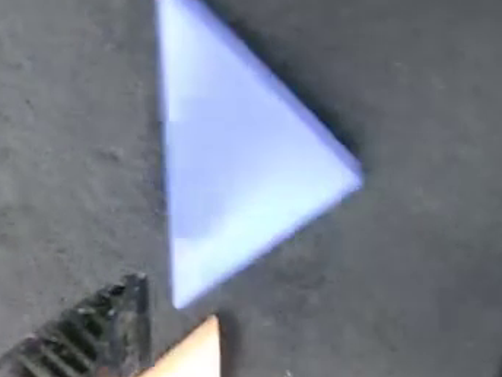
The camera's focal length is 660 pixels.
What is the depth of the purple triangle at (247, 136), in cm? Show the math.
True size ≈ 3.0 cm
Edges: (165, 142), (329, 132)
Apparent size = √((329 - 165)² + (142 - 132)²) = 164 px
Distance = focal length × true size / apparent size = 660 × 3.0 / 164 = 12.1 cm
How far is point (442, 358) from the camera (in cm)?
15.7
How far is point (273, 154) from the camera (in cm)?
12.3
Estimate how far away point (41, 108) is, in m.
0.127
